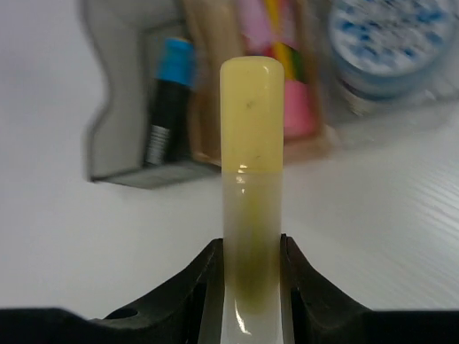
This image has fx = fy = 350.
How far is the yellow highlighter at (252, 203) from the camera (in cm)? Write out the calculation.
Physical span ≈ 2.1 cm
Edges: (223, 203), (280, 203)
Apparent span = 280 - 223 = 57 px
Distance = focal length * physical span / apparent span = 350 * 2.1 / 57 = 12.9 cm
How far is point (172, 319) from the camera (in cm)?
6.7
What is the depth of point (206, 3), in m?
0.285
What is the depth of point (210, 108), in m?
0.251
